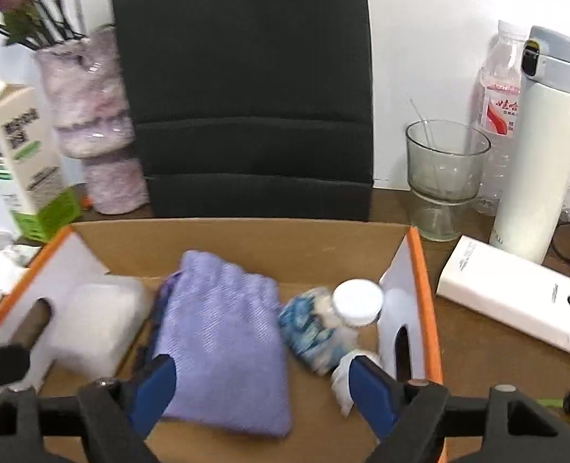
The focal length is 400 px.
[request] Point to a white packet. Not visible? Then just say "not visible".
[reply] (100, 321)
[request] Any idea how far the white cap at (359, 301) is from point (552, 376)? Not visible? Then just say "not visible".
[reply] 7.0 in
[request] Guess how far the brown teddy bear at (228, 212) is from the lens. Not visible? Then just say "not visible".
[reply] not visible
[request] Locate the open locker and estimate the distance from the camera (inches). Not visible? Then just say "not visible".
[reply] not visible
[request] Which object has the greater depth, point (36, 434) or point (330, 304)?
[reply] Point (330, 304)
[request] At which pixel can you see the white thermos, and how far away, in inches? Not visible? Then just say "not visible".
[reply] (546, 145), 10.7 in
[request] Give the pixel coordinates of the purple cloth pouch. Not visible? Then just say "not visible".
[reply] (222, 342)
